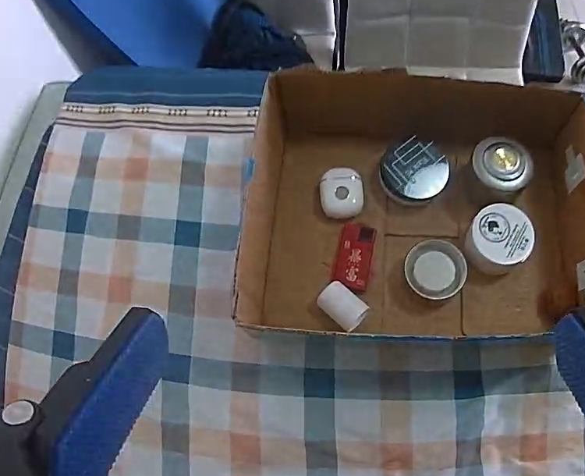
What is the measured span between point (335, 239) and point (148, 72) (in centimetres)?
36.1

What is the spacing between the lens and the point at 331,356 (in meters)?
0.47

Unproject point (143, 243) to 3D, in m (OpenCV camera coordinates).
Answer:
(-0.170, 0.009, 0.531)

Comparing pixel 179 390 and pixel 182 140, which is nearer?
pixel 179 390

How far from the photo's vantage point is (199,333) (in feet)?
1.61

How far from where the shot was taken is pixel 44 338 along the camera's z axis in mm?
502

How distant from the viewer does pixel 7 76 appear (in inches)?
23.09

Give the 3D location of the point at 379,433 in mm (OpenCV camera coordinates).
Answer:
(78, 192, 433)

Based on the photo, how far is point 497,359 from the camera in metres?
0.45

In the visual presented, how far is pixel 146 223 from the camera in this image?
21.19 inches

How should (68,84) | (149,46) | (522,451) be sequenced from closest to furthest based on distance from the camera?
(522,451)
(68,84)
(149,46)

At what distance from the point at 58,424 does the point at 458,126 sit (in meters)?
0.51

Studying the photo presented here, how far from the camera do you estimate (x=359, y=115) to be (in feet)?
1.68

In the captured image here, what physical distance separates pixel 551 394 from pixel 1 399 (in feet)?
2.02

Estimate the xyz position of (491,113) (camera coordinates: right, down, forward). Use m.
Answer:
(0.217, -0.133, 0.476)

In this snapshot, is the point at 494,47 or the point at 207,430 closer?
the point at 207,430

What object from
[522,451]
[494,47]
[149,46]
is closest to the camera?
[522,451]

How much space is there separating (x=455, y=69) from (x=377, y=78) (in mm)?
605

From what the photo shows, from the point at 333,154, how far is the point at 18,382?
46.9 centimetres

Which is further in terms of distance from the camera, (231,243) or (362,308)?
(231,243)

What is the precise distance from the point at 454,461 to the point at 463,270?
19.5 cm

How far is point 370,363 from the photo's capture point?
18.14 inches

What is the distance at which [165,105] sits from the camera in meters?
0.59
